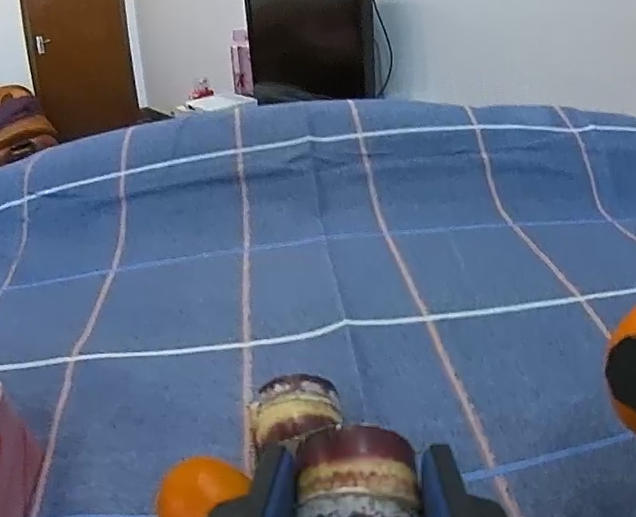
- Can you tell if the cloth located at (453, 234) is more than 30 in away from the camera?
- no
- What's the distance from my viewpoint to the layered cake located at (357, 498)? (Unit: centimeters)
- It's roughly 10.2 cm from the lens.
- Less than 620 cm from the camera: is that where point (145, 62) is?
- yes
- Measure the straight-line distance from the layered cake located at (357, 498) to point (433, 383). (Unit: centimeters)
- They're about 10.6 cm apart.
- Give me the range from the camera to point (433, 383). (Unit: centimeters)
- 20.0 cm, roughly.
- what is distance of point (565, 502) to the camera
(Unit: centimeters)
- It's 14.2 cm away.
